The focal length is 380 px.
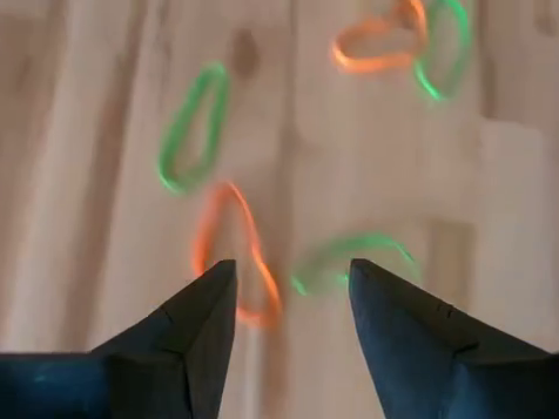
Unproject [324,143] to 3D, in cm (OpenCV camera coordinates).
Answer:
(2.7, -4.0, 23.2)

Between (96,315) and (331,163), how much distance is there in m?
0.16

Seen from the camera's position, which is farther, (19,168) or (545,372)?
(19,168)

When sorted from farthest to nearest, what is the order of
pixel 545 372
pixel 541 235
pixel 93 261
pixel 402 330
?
pixel 541 235 > pixel 93 261 > pixel 402 330 > pixel 545 372

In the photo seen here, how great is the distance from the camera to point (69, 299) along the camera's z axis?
19.3cm

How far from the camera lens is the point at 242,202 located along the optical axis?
0.713 feet

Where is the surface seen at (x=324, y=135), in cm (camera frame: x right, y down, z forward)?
(2.7, -4.5, 23.3)

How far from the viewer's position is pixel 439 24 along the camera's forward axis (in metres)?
0.26

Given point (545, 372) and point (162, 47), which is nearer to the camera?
point (545, 372)

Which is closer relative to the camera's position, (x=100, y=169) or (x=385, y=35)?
(x=100, y=169)

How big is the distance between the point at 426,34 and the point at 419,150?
0.08m

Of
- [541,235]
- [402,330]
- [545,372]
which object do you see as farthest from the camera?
[541,235]

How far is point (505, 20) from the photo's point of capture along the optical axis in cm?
27.1

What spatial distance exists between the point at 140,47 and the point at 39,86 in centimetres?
6.2

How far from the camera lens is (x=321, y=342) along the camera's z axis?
209 millimetres

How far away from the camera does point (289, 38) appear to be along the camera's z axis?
0.24 metres

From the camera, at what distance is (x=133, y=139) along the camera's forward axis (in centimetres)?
21.5

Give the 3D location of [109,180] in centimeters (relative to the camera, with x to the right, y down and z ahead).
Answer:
(-9.5, -1.6, 20.8)

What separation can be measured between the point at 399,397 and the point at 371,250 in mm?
149

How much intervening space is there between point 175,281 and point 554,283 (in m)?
0.23

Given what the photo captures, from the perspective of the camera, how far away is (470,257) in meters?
0.23

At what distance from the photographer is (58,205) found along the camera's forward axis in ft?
0.66

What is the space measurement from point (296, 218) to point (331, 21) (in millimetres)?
134
